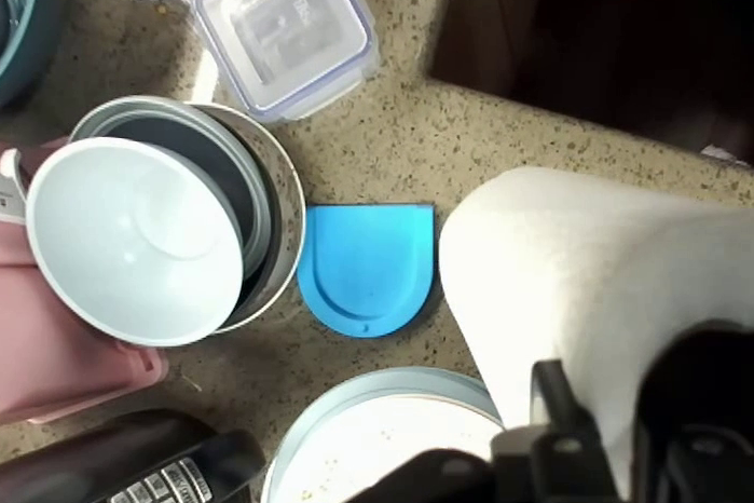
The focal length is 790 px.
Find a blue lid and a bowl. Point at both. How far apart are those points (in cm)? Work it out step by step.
Blue lid: pixel (368, 242), depth ≈ 61.4 cm
Bowl: pixel (128, 212), depth ≈ 55.9 cm
Offset across the image ≈ 16.4 cm
Depth offset = 61.4 - 55.9 = 5.5 cm
Total distance = √(offset across the image² + depth offset²) = √(16.4² + 5.5²) = 17.3 cm
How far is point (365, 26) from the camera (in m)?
0.551
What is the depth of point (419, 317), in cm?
61.7
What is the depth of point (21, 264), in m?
0.553
